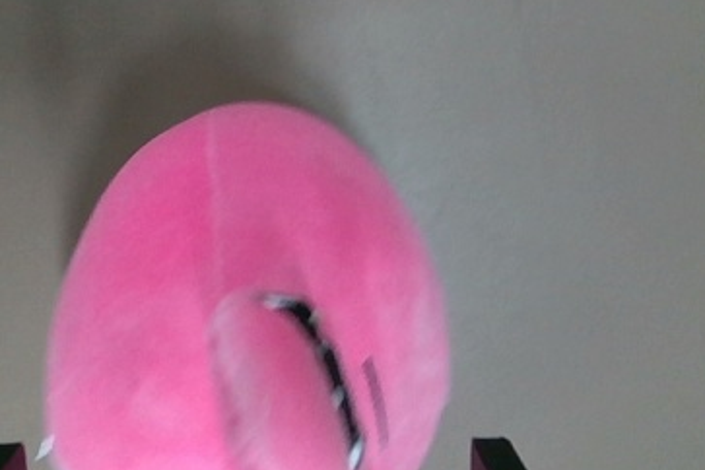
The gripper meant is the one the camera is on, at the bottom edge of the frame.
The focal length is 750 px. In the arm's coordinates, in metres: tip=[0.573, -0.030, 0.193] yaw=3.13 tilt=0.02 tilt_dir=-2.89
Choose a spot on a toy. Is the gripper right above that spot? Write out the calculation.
Toy: pixel (237, 333)
Spot straight below the gripper: (252, 420)
Error right in the image ≈ -0.004 m
Error up in the image ≈ 0.018 m
Image right, in the arm's axes = (cos(yaw), sin(yaw)) = (cos(3.13), sin(3.13)) = (-1.000, 0.012)
Image up, in the arm's axes = (-sin(yaw), cos(yaw)) = (-0.012, -1.000)
Move = error right · image right + error up · image up = -0.004 · (-1.000, 0.012) + 0.018 · (-0.012, -1.000) = (0.004, -0.018) m
New position = tip + move = (0.573, -0.030) + (0.004, -0.018) = (0.577, -0.048) m
Distance to move = √(0.004² + (-0.018)²) = 0.018 m
Lined up (within 0.02 m)? 0.018 < 0.02, so yes
